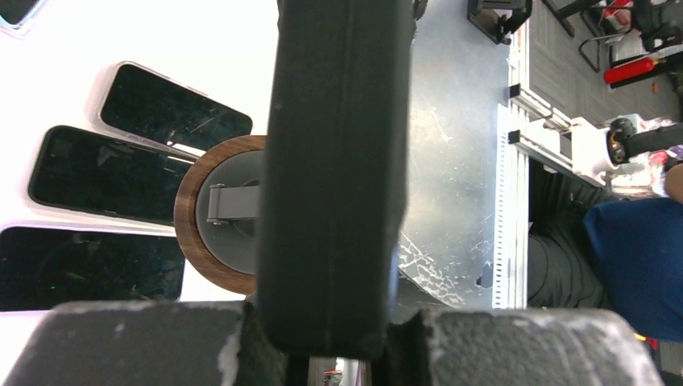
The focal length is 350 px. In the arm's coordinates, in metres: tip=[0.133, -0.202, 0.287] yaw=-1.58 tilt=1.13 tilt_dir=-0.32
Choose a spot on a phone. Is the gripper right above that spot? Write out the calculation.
Phone: pixel (103, 176)
Going straight down, the gripper lands at: (210, 245)
Error right in the image ≈ -0.103 m
Error up in the image ≈ 0.065 m
Image right, in the arm's axes = (cos(yaw), sin(yaw)) = (cos(-1.58), sin(-1.58)) = (-0.009, -1.000)
Image up, in the arm's axes = (-sin(yaw), cos(yaw)) = (1.000, -0.009)
Move = error right * image right + error up * image up = -0.103 * (-0.009, -1.000) + 0.065 * (1.000, -0.009) = (0.066, 0.102) m
New position = tip + move = (0.133, -0.202) + (0.066, 0.102) = (0.199, -0.100) m
Length of the move = sqrt(0.066^2 + 0.102^2) = 0.121 m
Lined up (within 0.02 m)? 0.121 >= 0.02, so no
